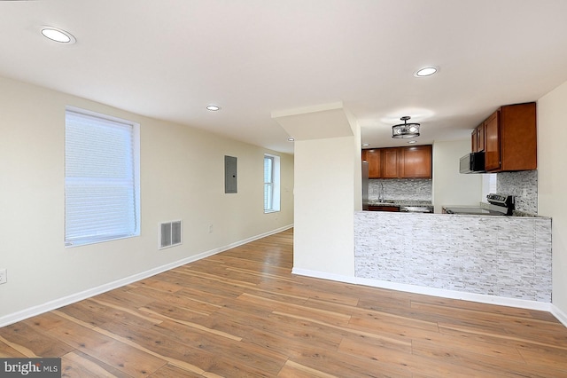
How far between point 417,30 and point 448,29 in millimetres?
186

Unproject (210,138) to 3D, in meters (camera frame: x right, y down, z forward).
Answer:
(-1.35, -0.93, 4.81)

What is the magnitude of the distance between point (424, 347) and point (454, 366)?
247 millimetres

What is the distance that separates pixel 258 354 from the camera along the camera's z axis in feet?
6.55

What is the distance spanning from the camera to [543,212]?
2.81 metres

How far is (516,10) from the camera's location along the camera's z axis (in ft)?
4.69

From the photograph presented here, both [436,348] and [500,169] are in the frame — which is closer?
[436,348]

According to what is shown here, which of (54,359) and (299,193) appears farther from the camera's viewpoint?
(299,193)

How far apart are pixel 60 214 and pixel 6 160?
2.23 feet

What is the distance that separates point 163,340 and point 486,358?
2.54 meters

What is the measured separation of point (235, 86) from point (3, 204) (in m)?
2.38

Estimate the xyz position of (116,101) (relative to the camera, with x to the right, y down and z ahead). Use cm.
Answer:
(-194, -101, 302)

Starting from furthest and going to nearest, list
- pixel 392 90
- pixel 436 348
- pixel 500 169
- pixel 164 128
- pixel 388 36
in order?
pixel 164 128
pixel 500 169
pixel 392 90
pixel 436 348
pixel 388 36

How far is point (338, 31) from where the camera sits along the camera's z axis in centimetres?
165

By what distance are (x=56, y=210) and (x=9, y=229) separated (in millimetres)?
386

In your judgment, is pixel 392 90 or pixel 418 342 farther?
pixel 392 90

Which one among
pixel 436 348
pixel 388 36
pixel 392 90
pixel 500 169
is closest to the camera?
pixel 388 36

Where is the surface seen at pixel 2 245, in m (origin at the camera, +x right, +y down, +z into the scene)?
(-2.55, 0.51, 2.36)

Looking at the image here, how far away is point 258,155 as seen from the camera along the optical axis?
6.33m

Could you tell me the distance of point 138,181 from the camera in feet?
11.8

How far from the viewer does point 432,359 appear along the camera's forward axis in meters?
1.94

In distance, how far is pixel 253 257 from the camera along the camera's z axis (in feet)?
15.5

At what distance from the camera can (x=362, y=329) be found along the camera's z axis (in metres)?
2.36
